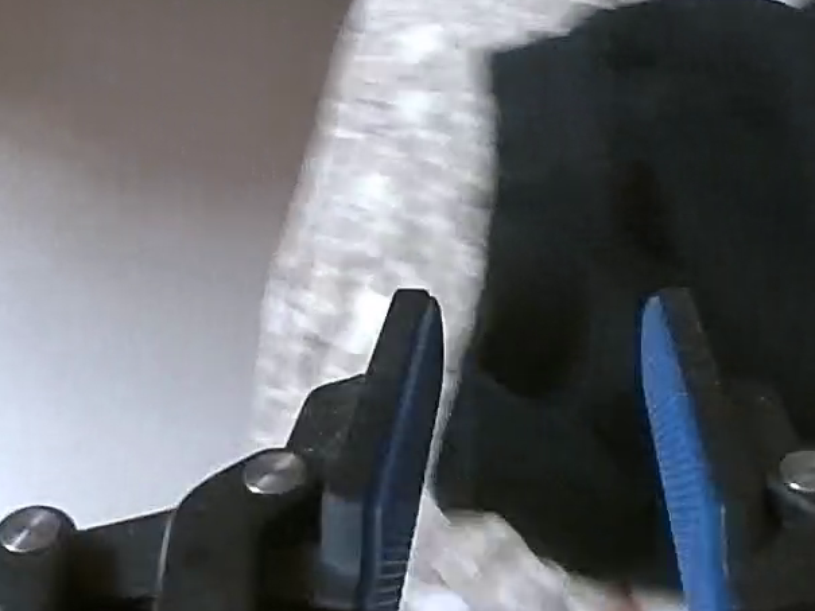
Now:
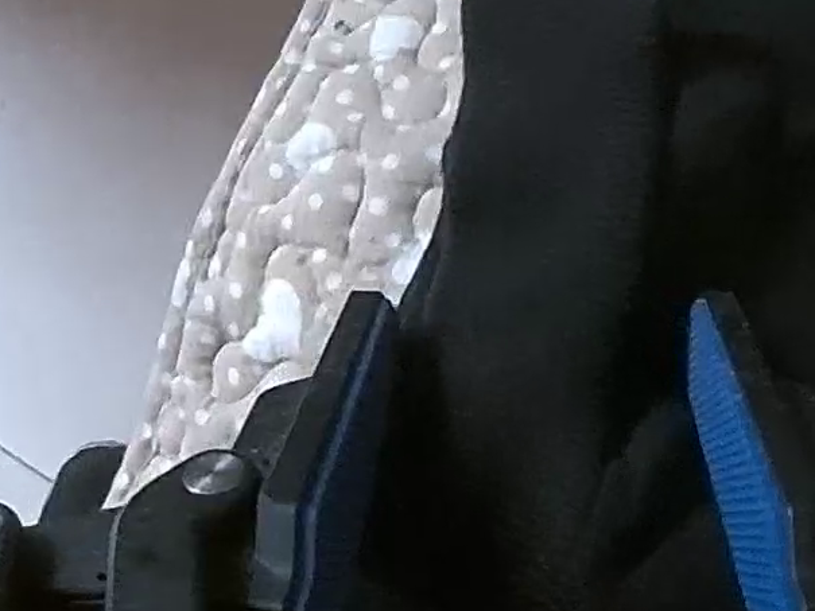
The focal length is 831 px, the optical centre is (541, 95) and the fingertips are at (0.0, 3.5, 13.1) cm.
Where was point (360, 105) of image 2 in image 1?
[410, 157]
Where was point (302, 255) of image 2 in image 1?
[390, 271]
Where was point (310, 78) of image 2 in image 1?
[355, 143]
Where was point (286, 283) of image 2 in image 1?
[379, 295]
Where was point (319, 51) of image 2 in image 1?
[356, 123]
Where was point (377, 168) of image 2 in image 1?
[440, 200]
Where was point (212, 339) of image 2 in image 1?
[314, 351]
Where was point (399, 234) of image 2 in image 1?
[467, 245]
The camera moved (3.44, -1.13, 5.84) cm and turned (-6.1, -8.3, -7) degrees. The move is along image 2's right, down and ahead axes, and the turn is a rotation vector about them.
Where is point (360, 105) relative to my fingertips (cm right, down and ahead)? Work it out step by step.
Same point in image 1: (410, 157)
Lens distortion: small
With the camera's turn undone = (410, 157) rotated by (6.1, 8.3, 7) degrees = (530, 59)
Disparity in x = 530 - 360 = 170 px
Pixels from centre = 530 - 541 = -11 px
Depth = (focal length * move right - pixels from centre * move ahead) / disparity = (831 * 3.44 - (-11) * 5.84) / 170 = (2858.64 - (-64.24)) / 170 = 2922.88 / 170 = 17.2 cm
Right of the camera = (x - centre x) * depth / focal length = (360 - 541) * 17.2 / 831 = -3.7 cm
Down from the camera = (y - centre y) * depth / focal length = (105 - 95) * 17.2 / 831 = 0.2 cm
Offset = (right, down, depth) - fingertips = (-3.7, 0.2, 17.2) - (0.0, 3.5, 13.1) = (-3.7, -3.3, 4.1) cm
Is that point where the fingertips would close? no
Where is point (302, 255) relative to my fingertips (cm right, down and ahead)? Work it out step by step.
Same point in image 1: (390, 271)
Lens distortion: small
With the camera's turn undone = (390, 271) rotated by (6.1, 8.3, 7) degrees = (499, 166)
Disparity in x = 499 - 302 = 197 px
Pixels from centre = 499 - 541 = -42 px
Depth = (focal length * move right - pixels from centre * move ahead) / disparity = (831 * 3.44 - (-42) * 5.84) / 197 = (2858.64 - (-245.28)) / 197 = 3103.92 / 197 = 15.8 cm
Right of the camera ~ -4.7 cm
Down from the camera ~ 3.1 cm
Offset = (right, down, depth) - fingertips = (-4.7, 3.1, 15.8) - (0.0, 3.5, 13.1) = (-4.7, -0.4, 2.7) cm
Is that point where the fingertips would close? no
